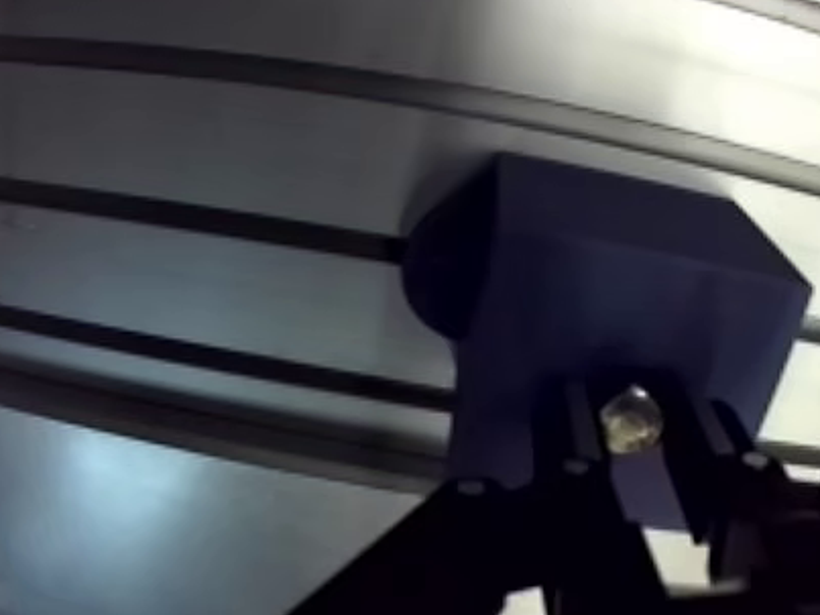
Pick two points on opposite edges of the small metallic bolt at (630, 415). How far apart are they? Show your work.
True size ~ 1.5 cm
Endpoints: (624, 391), (639, 451)
Size in pixels = sqrt((639 - 624)**2 + (451 - 391)**2) = 62 px
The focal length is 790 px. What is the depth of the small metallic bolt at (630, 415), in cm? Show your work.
Distance from the camera = focal length * true size / size in pixels = 790 * 1.5 / 62 = 19.1 cm
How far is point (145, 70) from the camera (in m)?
0.215
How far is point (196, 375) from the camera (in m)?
0.260
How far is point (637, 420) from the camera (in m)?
0.174
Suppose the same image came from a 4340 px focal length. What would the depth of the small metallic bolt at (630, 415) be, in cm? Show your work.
Distance from the camera = focal length * true size / size in pixels = 4340 * 1.5 / 62 = 105.0 cm
